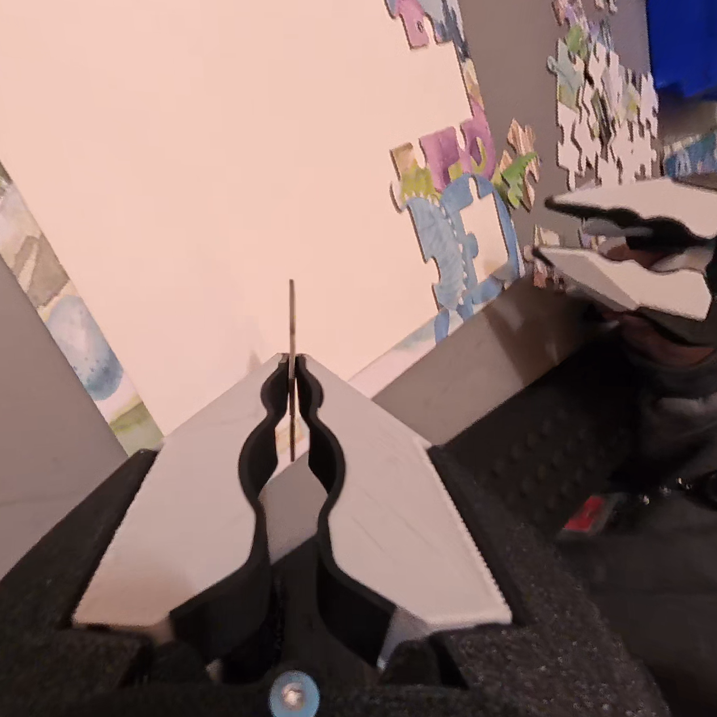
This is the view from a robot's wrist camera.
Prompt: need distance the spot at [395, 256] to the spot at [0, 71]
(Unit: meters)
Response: about 0.187 m

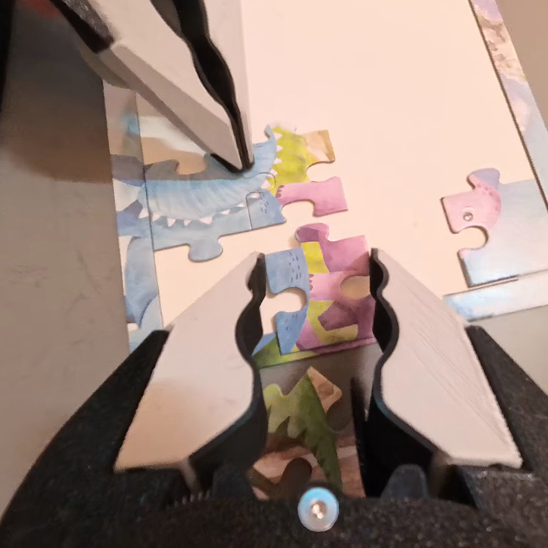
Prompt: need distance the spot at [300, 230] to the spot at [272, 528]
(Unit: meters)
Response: about 0.131 m

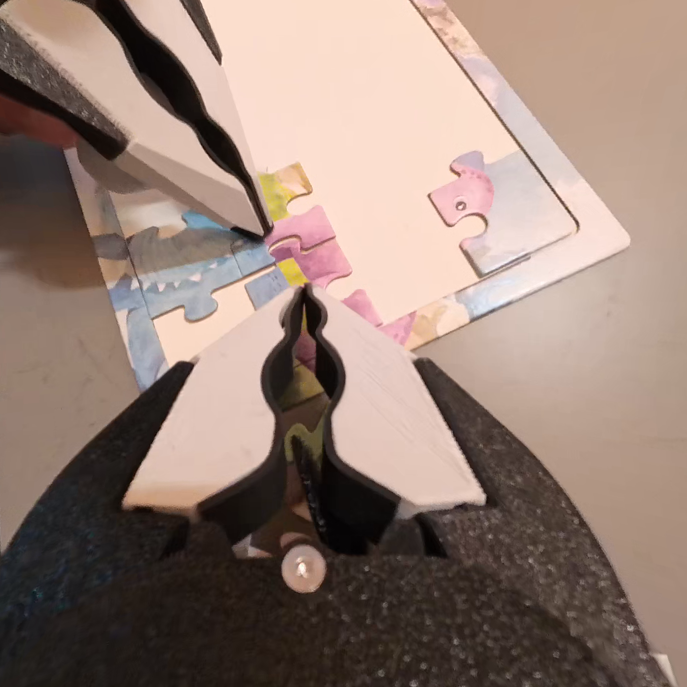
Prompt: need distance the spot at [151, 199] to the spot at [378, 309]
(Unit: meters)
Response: about 0.127 m

